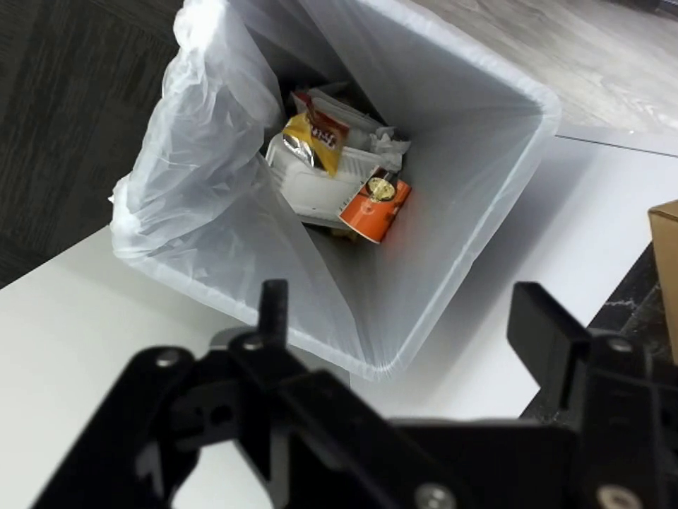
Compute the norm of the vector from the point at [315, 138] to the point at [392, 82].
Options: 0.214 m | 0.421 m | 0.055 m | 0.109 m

0.214 m

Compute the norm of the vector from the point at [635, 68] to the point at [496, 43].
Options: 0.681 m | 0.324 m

0.324 m

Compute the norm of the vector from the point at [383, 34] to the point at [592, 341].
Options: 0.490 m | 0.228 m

0.490 m

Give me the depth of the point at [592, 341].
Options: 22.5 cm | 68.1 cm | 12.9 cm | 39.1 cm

12.9 cm

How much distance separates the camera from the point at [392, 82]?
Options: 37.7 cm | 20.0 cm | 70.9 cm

70.9 cm

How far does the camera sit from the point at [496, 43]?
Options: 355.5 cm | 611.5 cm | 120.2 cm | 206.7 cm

120.2 cm

